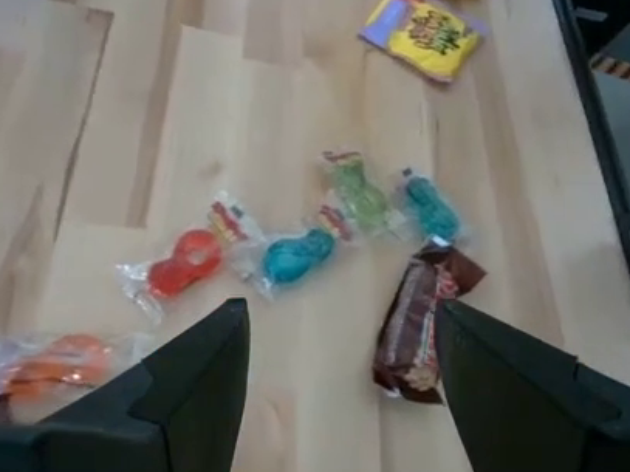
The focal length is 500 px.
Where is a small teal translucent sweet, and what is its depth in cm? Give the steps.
Pixel: (296, 256)
Edges: (264, 269), (332, 245)
Span in pixels = sqrt((332 - 264)^2 + (269 - 245)^2) = 72 px
Actual span ≈ 4.1 cm
Distance from the camera = focal length * actual span / span in pixels = 500 * 4.1 / 72 = 28.5 cm
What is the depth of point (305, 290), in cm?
28.1
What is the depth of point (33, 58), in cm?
30.4
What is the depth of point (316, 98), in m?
0.342
